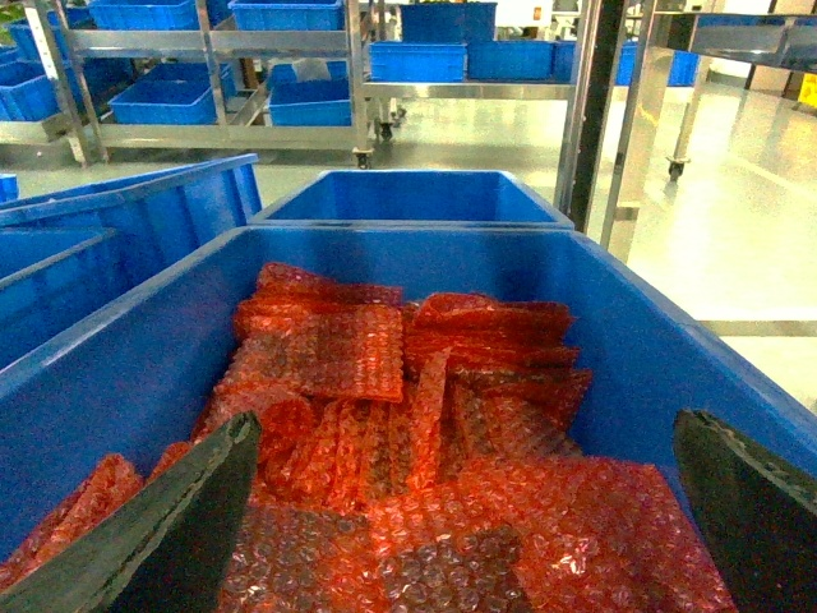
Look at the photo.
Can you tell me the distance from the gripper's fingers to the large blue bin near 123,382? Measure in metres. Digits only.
0.270
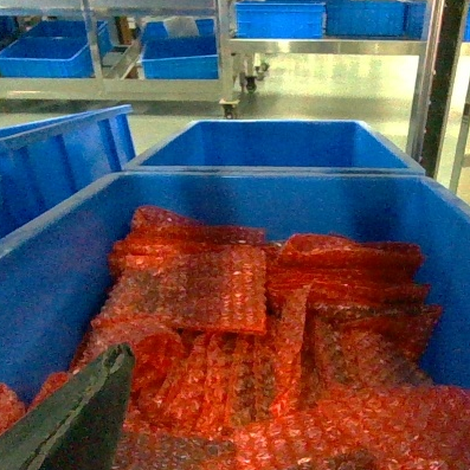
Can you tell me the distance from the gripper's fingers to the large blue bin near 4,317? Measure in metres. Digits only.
0.267
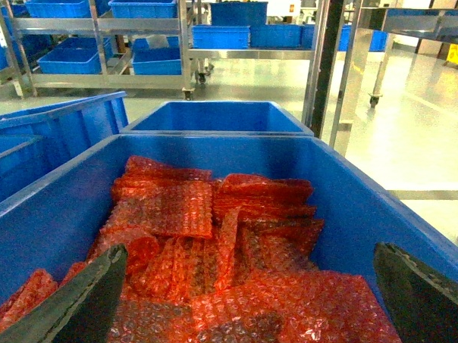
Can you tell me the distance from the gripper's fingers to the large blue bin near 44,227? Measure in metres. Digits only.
0.268
